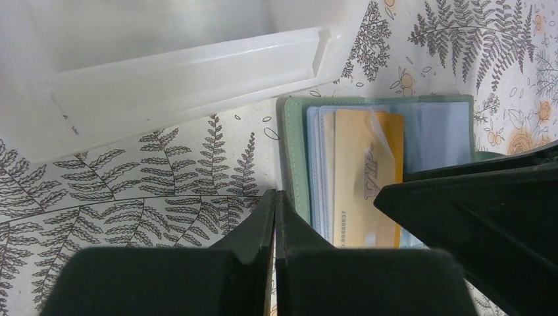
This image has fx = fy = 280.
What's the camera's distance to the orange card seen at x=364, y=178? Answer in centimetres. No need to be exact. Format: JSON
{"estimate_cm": 16}
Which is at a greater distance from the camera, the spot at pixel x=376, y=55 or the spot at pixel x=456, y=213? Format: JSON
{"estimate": "spot at pixel x=376, y=55"}
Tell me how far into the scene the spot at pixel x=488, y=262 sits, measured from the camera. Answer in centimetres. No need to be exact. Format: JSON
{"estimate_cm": 12}
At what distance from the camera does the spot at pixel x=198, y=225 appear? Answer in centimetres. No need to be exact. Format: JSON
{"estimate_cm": 14}
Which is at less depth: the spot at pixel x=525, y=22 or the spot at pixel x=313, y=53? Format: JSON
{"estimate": "spot at pixel x=313, y=53"}
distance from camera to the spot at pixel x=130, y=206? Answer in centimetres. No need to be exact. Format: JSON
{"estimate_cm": 12}
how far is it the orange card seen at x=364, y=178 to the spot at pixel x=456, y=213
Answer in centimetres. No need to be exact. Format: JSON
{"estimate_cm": 5}
